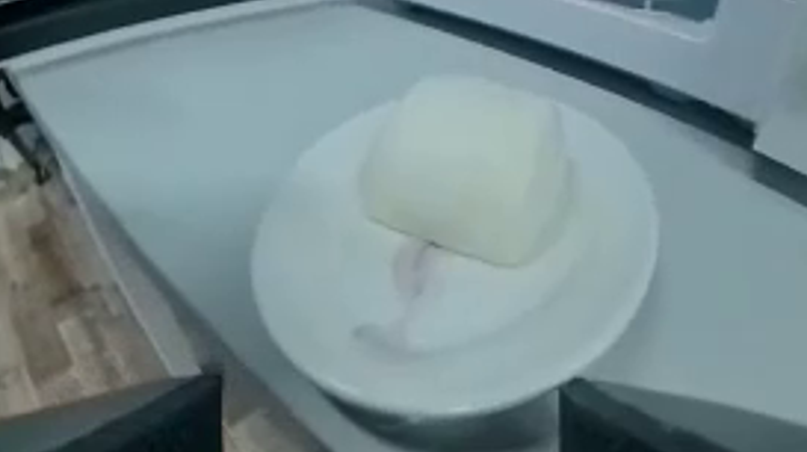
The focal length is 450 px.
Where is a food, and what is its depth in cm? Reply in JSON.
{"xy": [468, 169], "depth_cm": 12.2}
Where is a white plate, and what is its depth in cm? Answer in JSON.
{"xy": [376, 353], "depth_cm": 10.4}
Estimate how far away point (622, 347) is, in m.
0.126
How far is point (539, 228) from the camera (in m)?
0.123
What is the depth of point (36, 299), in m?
0.947
